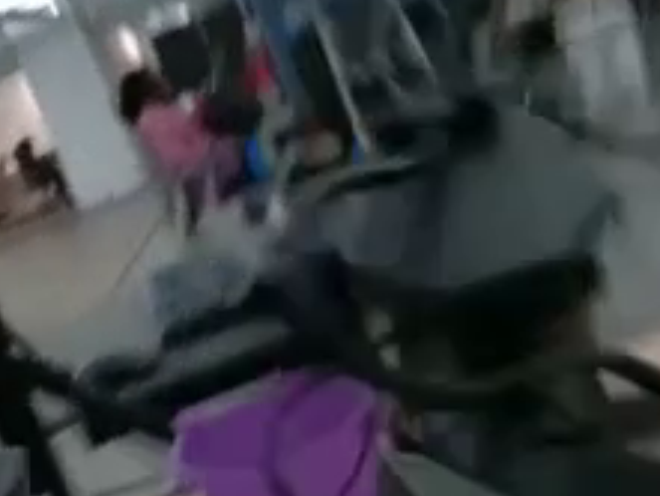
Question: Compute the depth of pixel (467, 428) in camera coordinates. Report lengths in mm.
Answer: Roughly 315 mm.

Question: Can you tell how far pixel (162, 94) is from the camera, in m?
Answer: Roughly 5.201 m.

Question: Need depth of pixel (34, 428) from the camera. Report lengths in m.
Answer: Roughly 0.783 m.

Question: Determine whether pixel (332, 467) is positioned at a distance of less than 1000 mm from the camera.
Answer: Yes.

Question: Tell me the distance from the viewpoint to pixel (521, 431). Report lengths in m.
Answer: Roughly 0.308 m.

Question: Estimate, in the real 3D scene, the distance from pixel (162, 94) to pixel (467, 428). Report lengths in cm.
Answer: Roughly 505.3 cm.

